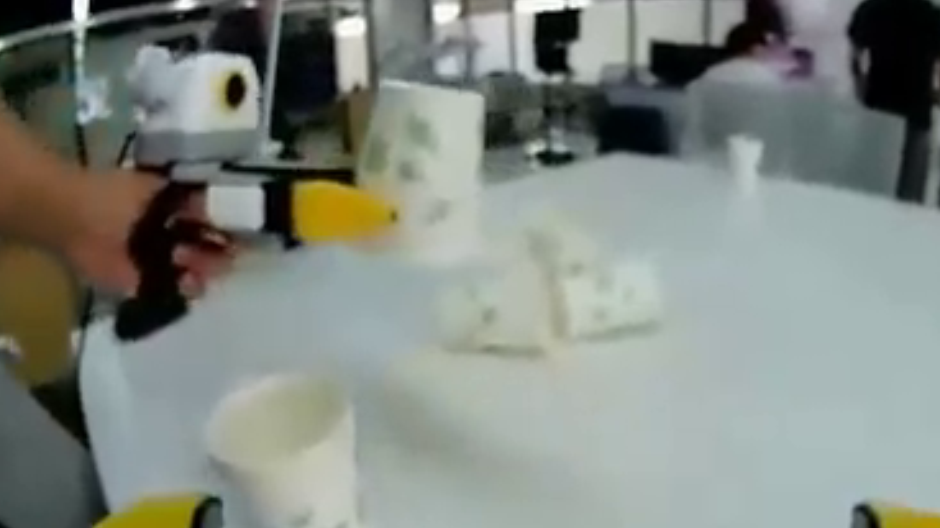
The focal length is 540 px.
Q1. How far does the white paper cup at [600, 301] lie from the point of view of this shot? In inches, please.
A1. 17.7 in

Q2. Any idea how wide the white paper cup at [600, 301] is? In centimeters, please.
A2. 6.0 cm

